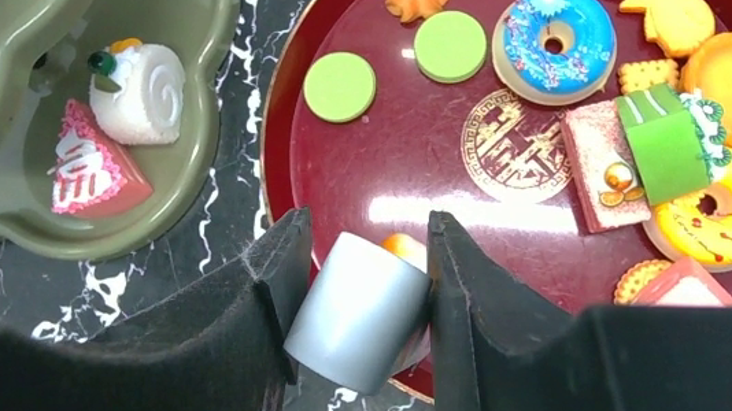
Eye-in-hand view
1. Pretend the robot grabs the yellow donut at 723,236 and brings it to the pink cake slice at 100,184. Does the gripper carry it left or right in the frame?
left
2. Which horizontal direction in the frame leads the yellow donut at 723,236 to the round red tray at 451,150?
left
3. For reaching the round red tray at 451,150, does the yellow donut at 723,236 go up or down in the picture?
up
